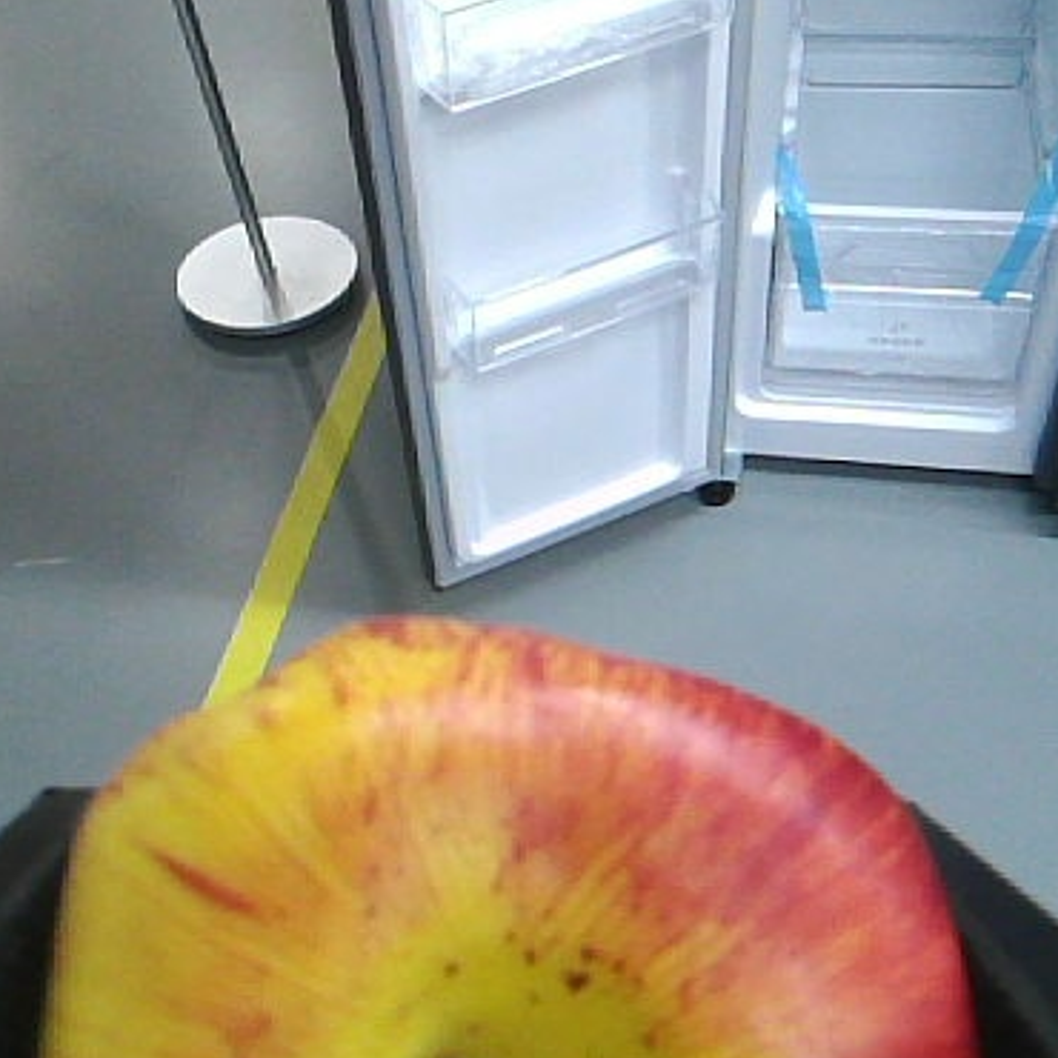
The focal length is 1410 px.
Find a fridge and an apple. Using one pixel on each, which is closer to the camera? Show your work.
Fridge: pixel (733, 181), depth ≈ 138.0 cm
Apple: pixel (493, 947), depth ≈ 8.9 cm
Depths: 8.9 < 138.0
Answer: apple
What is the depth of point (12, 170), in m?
2.45
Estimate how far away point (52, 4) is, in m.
2.90
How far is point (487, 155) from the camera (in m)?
1.23
